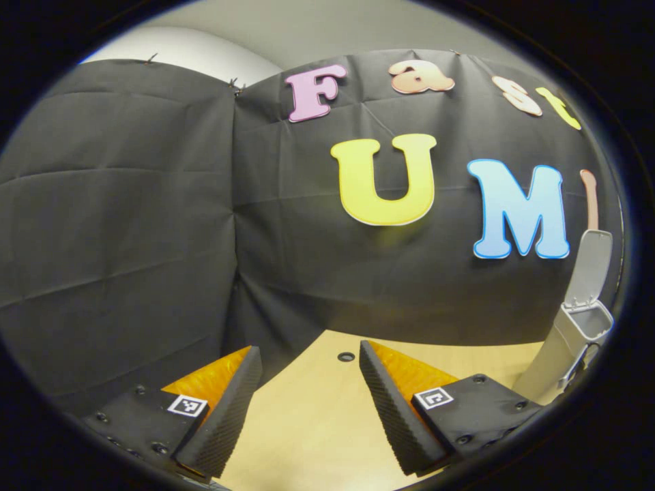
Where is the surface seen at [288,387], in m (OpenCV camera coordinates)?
(-0.103, 0.484, 0.517)

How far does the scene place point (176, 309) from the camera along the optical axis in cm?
65.5

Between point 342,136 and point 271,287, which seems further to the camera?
point 271,287

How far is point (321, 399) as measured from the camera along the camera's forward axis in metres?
0.47

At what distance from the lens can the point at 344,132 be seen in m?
0.73

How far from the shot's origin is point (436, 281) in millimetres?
653

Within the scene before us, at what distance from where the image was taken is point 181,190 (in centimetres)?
69.8

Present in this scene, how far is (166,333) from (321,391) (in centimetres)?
60.7

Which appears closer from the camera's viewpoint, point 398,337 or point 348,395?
point 348,395

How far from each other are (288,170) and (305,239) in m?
0.33

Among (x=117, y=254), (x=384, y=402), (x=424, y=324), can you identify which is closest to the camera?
(x=384, y=402)

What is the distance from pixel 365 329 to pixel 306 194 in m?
0.63

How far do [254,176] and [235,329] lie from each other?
83.4 cm

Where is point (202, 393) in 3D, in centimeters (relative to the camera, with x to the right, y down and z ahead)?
(-5.7, 8.2, 6.8)

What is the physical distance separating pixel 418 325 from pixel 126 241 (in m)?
1.07

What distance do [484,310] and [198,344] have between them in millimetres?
1129

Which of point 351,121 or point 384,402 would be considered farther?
point 351,121

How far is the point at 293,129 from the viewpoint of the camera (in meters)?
0.81

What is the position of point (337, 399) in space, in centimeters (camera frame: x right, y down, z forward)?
(4.4, 48.8, 46.7)

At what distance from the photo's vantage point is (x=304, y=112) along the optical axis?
0.80 metres

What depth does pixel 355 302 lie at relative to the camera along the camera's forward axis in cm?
77.5

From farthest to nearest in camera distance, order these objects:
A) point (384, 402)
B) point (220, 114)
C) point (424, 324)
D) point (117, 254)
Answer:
point (220, 114) → point (424, 324) → point (117, 254) → point (384, 402)

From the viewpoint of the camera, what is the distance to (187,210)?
734 millimetres
